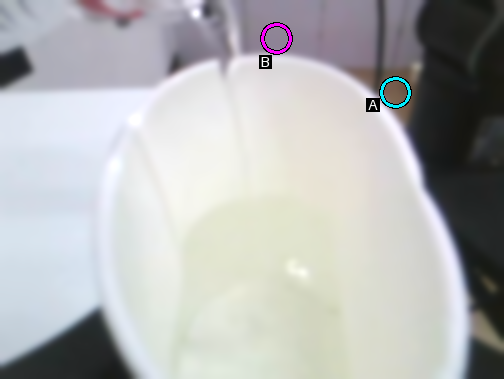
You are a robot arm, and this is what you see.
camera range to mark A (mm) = 2327
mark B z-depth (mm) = 2249
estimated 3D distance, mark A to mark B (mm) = 777
